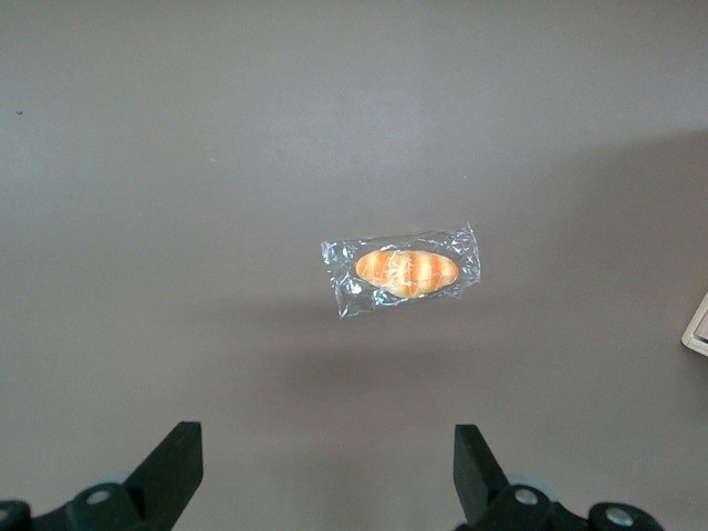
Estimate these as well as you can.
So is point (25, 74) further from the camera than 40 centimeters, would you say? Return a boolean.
True
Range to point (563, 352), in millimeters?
585
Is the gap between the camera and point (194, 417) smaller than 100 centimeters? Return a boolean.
True
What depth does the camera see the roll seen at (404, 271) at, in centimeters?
53.8
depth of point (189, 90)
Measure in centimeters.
54.2
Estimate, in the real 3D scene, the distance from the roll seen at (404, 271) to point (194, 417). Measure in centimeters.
35.7
